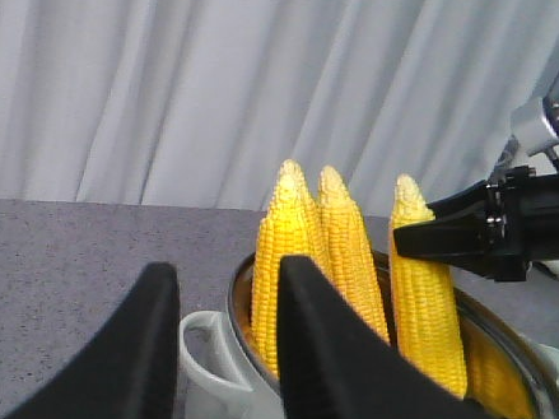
Prompt: Homework: given the wrist camera view, must the robot's hand move up or down to point directly at the cob at (427,325)?
Response: down

Prompt: need to line the fingers up with the cob at (427,325), which way, left or right?
Response: right

Prompt: Given the gripper's current pointing direction, how far ahead of the fingertips is the cob at (427,325)? Use m. Just the number.
Response: 0.289

